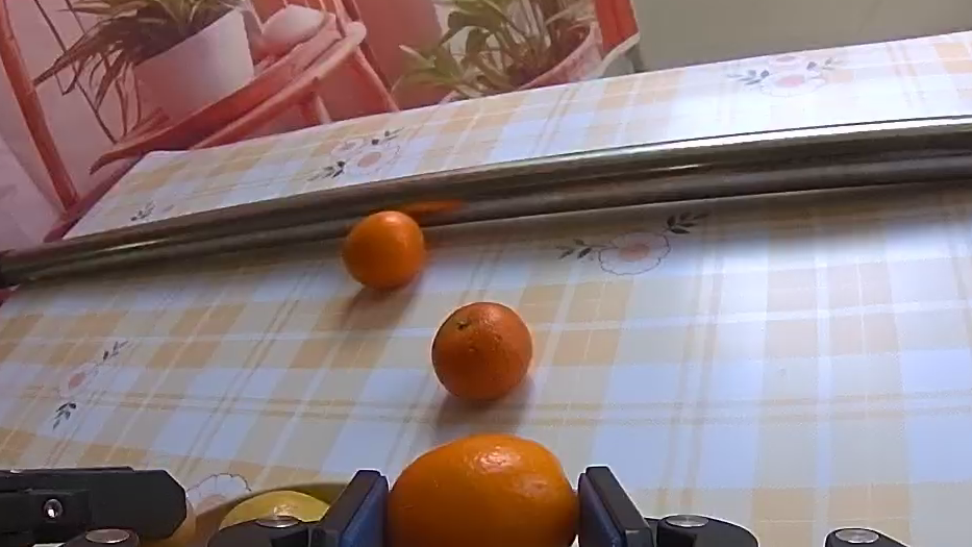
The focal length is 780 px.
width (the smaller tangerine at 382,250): 4.0 centimeters
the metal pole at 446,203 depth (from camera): 38.1 centimeters
